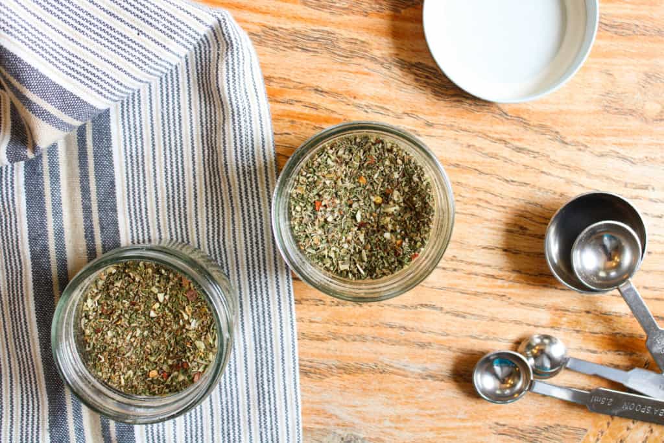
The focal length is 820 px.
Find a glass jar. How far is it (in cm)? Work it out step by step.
Pixel: (135, 403)
Opposite edges: (75, 393), (218, 268)
Apparent size = sqrt((218 - 75)^2 + (393 - 268)^2) = 190 px
Real size ≈ 7.1 cm
Depth = focal length * real size / apparent size = 820 * 7.1 / 190 = 30.6 cm
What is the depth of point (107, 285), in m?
0.309
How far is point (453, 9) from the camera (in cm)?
32.7
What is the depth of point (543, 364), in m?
0.337
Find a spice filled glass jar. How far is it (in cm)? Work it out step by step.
Pixel: (157, 366)
Opposite edges: (70, 388), (222, 272)
Apparent size = sqrt((222 - 70)^2 + (388 - 272)^2) = 191 px
Real size ≈ 7.2 cm
Depth = focal length * real size / apparent size = 820 * 7.2 / 191 = 30.9 cm
